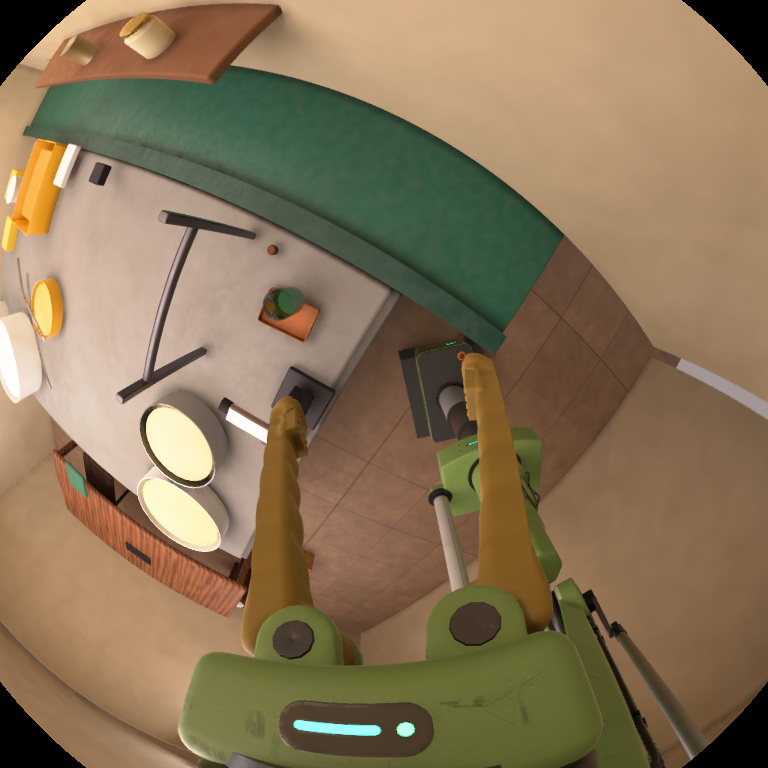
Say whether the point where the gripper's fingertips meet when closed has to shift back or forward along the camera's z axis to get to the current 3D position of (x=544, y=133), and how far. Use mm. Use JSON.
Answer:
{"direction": "forward", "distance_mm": 237}

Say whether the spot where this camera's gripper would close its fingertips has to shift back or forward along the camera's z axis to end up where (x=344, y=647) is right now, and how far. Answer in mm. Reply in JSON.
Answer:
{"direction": "back", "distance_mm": 131}

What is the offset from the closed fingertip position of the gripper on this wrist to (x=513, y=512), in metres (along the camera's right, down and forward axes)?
(0.033, 0.026, -0.111)

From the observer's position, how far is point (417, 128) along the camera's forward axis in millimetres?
701

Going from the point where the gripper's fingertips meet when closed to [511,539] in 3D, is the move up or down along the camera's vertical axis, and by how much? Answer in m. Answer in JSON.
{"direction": "down", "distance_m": 0.029}

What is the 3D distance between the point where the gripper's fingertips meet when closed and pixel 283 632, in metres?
0.14

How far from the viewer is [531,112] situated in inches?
14.55

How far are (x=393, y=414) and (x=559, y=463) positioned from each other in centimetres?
156.7

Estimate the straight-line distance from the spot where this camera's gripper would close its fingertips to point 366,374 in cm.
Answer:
170.9

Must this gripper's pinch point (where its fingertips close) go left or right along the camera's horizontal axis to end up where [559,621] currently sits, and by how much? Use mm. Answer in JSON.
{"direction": "right", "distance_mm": 253}

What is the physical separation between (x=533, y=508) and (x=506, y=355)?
4.471 ft

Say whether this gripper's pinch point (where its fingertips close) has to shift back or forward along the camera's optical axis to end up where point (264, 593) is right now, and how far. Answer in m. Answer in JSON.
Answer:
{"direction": "back", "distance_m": 0.120}

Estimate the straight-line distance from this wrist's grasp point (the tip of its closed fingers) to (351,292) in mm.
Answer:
771

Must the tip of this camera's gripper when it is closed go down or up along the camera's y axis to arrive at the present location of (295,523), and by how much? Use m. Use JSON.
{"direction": "down", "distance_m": 0.039}

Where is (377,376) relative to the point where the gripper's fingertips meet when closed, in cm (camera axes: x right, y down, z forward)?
(-4.0, -5.4, 171.0)

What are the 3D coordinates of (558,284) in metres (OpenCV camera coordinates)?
(1.177, -0.671, 1.656)

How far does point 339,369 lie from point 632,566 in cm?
223.9

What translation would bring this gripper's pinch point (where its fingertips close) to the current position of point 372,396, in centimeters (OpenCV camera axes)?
(-7.5, 7.7, 176.0)

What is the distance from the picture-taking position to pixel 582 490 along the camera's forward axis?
1973 mm

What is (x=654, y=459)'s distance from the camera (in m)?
1.46
